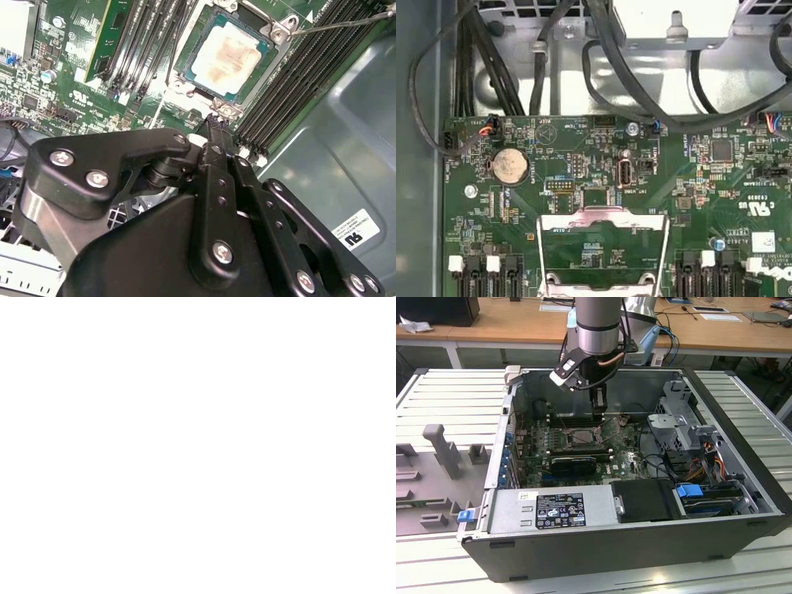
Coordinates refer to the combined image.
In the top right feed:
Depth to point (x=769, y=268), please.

In camera coordinates, point (x=769, y=268) has a depth of 221 mm.

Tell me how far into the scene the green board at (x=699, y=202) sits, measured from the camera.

The camera is separated from the green board at (x=699, y=202) by 225 mm.

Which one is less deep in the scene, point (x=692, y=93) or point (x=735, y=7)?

Between point (x=735, y=7) and point (x=692, y=93), the nearer to the camera turns out to be point (x=735, y=7).

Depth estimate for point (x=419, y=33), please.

Relative to the camera, point (x=419, y=33) sits at a depth of 207 mm.

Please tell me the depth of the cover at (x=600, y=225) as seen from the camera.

In this image, the depth of the cover at (x=600, y=225) is roughly 225 mm.

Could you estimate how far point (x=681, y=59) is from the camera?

Along the camera's viewing axis, point (x=681, y=59) is 252 mm out.

